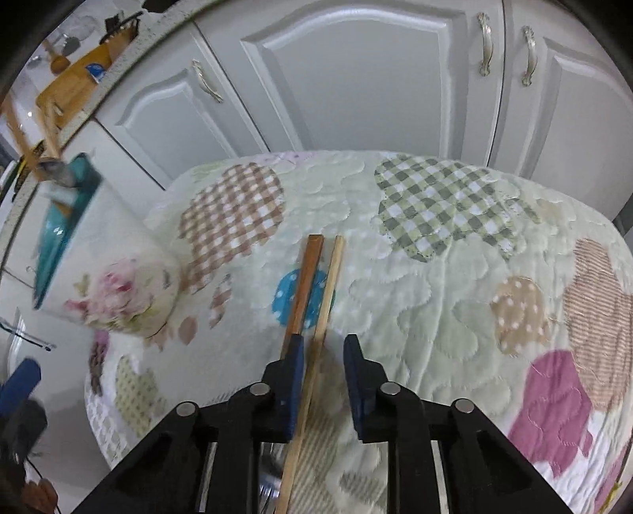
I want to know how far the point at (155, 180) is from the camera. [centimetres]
approximately 61.2 cm
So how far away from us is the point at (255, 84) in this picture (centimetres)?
approximately 30.8 cm
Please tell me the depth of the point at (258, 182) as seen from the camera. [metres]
approximately 0.212 m
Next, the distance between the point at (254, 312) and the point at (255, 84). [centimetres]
approximately 39.3 cm
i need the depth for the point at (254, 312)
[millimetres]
approximately 158 mm
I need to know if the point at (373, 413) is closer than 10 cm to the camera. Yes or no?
yes
